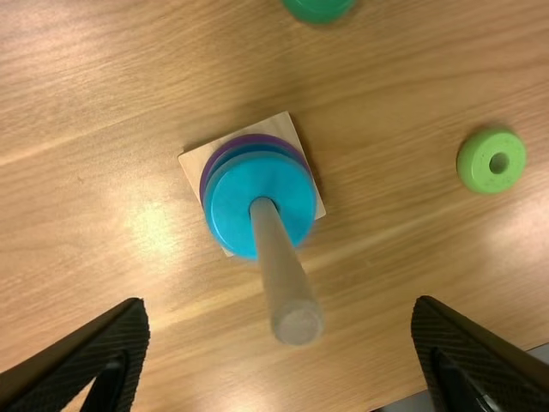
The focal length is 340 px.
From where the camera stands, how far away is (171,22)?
8.85 inches

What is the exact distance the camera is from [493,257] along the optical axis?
0.313 meters

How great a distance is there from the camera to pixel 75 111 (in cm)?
23.1

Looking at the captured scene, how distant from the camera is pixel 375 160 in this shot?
271 mm

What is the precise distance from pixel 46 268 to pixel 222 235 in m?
0.169

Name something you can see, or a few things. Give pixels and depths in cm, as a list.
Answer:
- peg (282, 274): 10.0 cm

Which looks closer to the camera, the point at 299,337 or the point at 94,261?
the point at 299,337

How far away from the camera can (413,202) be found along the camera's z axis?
286 mm

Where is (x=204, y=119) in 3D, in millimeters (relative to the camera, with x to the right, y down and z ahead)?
(-53, -62, 245)

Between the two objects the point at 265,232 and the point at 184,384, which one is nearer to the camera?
the point at 265,232

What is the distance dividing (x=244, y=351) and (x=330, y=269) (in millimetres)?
109

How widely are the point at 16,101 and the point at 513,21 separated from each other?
36.6 centimetres

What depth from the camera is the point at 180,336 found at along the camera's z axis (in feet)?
0.952

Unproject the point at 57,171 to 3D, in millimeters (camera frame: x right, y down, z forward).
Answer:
(-159, -24, 241)

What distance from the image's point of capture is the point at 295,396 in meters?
0.324

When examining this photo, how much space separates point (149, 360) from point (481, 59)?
37.1cm

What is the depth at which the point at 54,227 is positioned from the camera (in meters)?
0.251

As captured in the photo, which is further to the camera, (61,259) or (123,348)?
(61,259)
